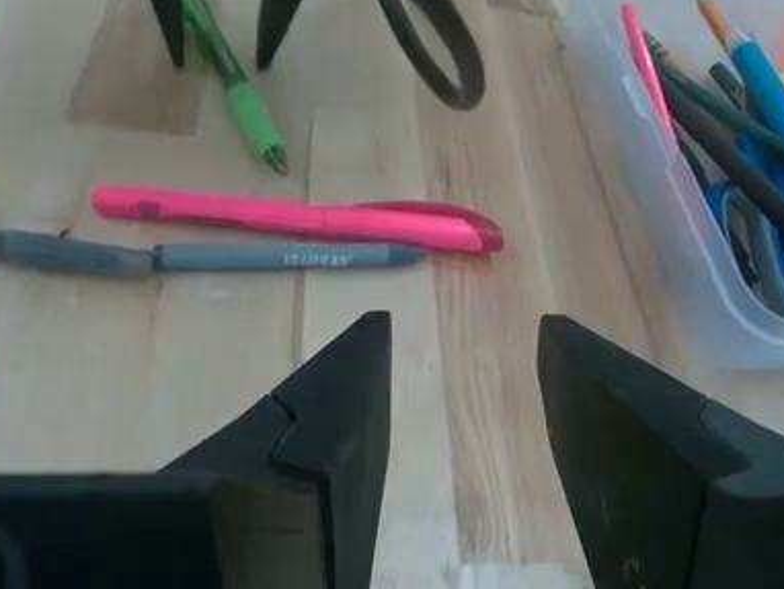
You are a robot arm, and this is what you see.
**Question:** Coming at the grey pen at (56, 247) from the same side as the pink marker at (290, 220): is that the right or left in the camera image?
**Answer:** Right.

**Question:** If you rotated the image a full 360 degrees, which side of the grey pen at (56, 247) would the pink marker at (290, 220) be on, left or right?
**Answer:** Right.

